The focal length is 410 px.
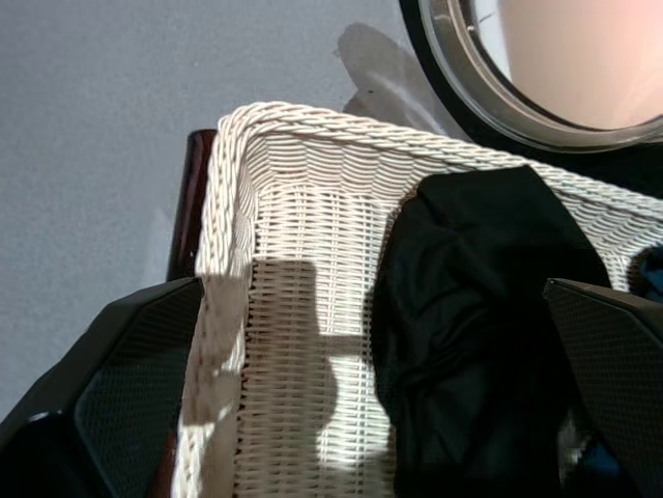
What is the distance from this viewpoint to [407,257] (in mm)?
267

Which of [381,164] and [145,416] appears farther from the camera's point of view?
[381,164]

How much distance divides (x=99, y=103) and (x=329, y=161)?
1.777 feet

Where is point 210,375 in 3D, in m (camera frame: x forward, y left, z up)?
(0.209, 0.061, -0.063)

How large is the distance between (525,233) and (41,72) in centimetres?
72.3

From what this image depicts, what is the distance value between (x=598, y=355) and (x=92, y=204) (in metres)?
0.646

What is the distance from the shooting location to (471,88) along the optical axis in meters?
0.315

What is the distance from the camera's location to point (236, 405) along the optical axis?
243 mm

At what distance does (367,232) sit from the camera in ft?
0.925

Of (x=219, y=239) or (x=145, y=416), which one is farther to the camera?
(x=219, y=239)

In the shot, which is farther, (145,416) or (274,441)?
(274,441)

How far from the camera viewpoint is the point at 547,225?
0.895 feet

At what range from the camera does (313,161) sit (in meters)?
0.248

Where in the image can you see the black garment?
(466, 311)

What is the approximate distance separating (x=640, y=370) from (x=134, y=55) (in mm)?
757

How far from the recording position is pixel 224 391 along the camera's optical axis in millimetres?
224

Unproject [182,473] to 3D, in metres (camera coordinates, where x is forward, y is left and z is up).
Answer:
(0.193, 0.070, -0.106)

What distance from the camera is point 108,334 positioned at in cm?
7.5
